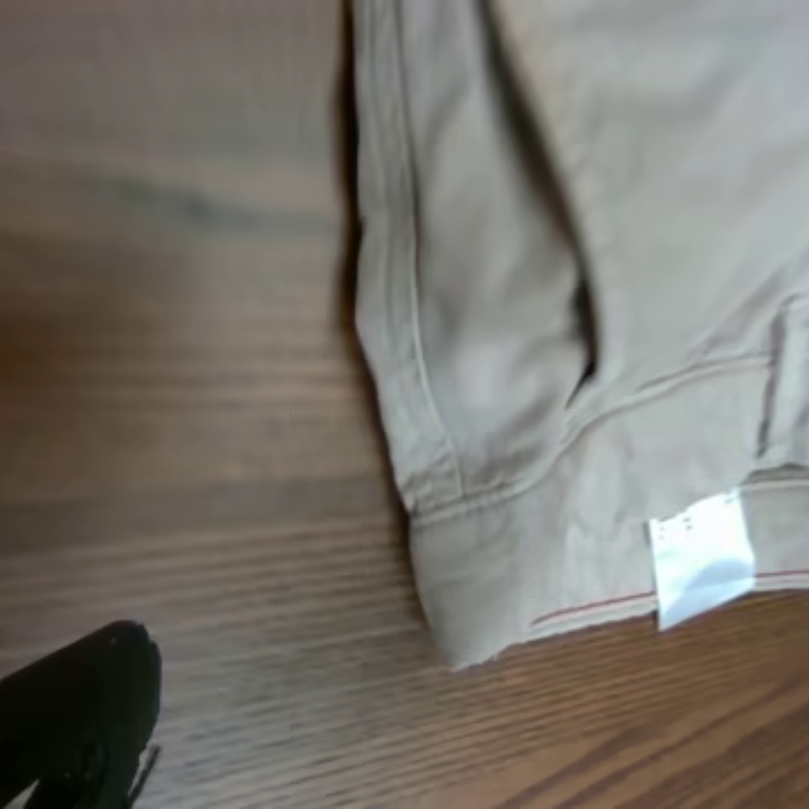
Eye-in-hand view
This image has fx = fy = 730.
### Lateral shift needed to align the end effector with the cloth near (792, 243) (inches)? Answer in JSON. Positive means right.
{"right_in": 3.6}

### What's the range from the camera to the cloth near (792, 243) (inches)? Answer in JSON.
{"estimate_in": 9.3}

